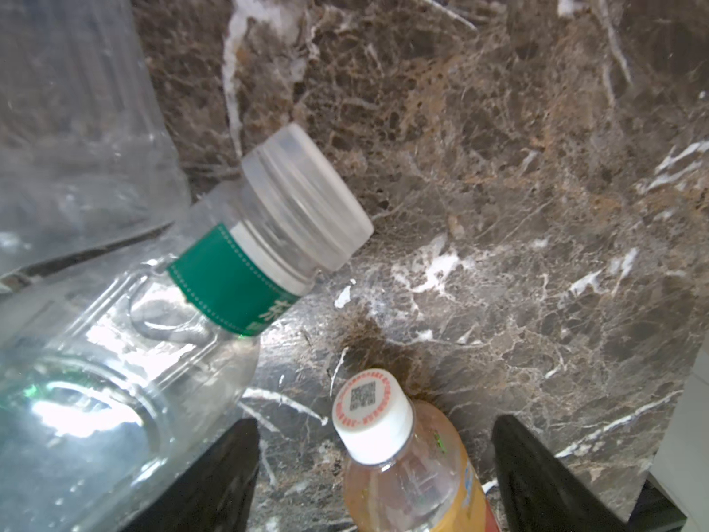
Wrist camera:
For this image, determine the depth of the white-capped orange bottle seen at x=410, y=483. Report lengths in m.

0.121 meters

For this image, determine the depth of the surface at x=678, y=337. Report lengths in m.

0.184 meters

For this image, determine the depth of the surface at x=276, y=184. Report lengths in m.

0.076 meters

For this image, determine the depth of the surface at x=582, y=88. Report lengths in m.

0.124 meters

